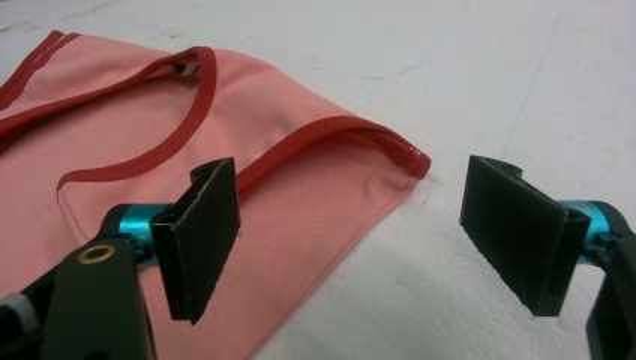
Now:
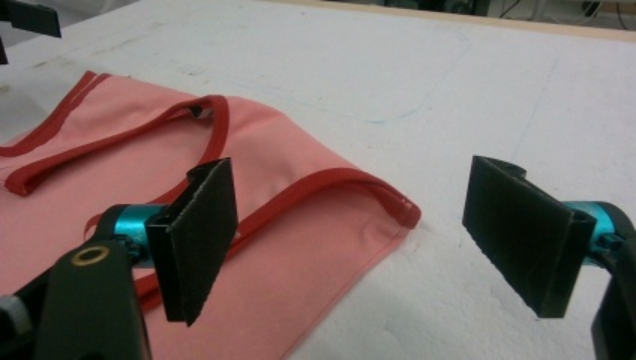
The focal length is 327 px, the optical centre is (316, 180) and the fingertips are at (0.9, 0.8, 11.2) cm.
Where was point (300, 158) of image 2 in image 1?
[297, 107]
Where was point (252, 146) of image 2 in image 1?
[243, 99]
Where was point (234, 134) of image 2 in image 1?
[223, 89]
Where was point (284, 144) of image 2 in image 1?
[278, 96]
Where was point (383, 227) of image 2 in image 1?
[389, 178]
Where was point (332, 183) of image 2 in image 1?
[333, 132]
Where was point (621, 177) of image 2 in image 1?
[635, 124]
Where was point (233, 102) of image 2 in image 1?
[220, 55]
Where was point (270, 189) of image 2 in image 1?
[266, 141]
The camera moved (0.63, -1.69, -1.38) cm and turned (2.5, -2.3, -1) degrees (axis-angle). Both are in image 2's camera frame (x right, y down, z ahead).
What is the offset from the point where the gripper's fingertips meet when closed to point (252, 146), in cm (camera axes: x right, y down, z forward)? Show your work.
Same point in image 1: (243, 99)
Lens distortion: small
Corrected for the turn = (243, 99) rotated by (-2.5, 2.3, 1) degrees = (259, 113)
Disparity in y = 113 - 146 = -33 px
Pixels from centre = 113 - 180 = -67 px
Depth = (focal length * move down - pixels from centre * move ahead) / disparity = (327 * (-1.69) - (-67) * (-1.38)) / (-33) = (-552.63 - 92.46) / (-33) = -645.09 / (-33) = 19.5 cm
Right of the camera = (x - centre x) * depth / focal length = (252 - 316) * 19.5 / 327 = -3.8 cm
Down from the camera = (y - centre y) * depth / focal length = (146 - 180) * 19.5 / 327 = -2.0 cm
From the fingertips = (right, down, depth) - fingertips = (-3.8, -2.0, 19.5) - (0.9, 0.8, 11.2) = (-4.7, -2.8, 8.3) cm
Is that point where the fingertips would close? no
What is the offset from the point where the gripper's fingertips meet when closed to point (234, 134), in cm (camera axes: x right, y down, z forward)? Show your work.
Same point in image 1: (223, 89)
Lens distortion: small
Corrected for the turn = (223, 89) rotated by (-2.5, 2.3, 1) degrees = (239, 104)
Disparity in y = 104 - 134 = -30 px
Pixels from centre = 104 - 180 = -76 px
Depth = (focal length * move down - pixels from centre * move ahead) / disparity = (327 * (-1.69) - (-76) * (-1.38)) / (-30) = (-552.63 - 104.88) / (-30) = -657.51 / (-30) = 21.9 cm
Right of the camera = (x - centre x) * depth / focal length = (234 - 316) * 21.9 / 327 = -5.5 cm
Down from the camera = (y - centre y) * depth / focal length = (134 - 180) * 21.9 / 327 = -3.1 cm
From the fingertips = (right, down, depth) - fingertips = (-5.5, -3.1, 21.9) - (0.9, 0.8, 11.2) = (-6.4, -3.9, 10.7) cm
Is that point where the fingertips would close? no
